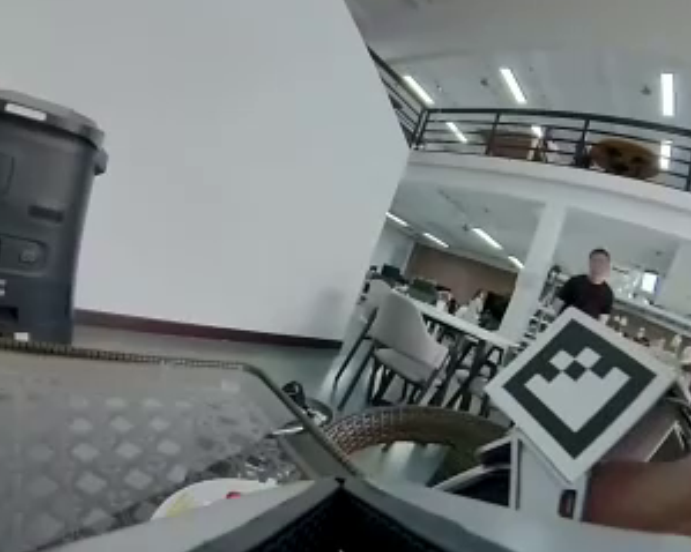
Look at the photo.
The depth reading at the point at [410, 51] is 589 centimetres.
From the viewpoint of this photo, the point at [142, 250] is 185 centimetres away.
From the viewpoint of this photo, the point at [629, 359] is 13 centimetres away.
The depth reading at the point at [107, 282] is 176 centimetres.
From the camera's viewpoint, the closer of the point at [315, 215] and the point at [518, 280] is the point at [315, 215].
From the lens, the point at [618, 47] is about 399 centimetres away.
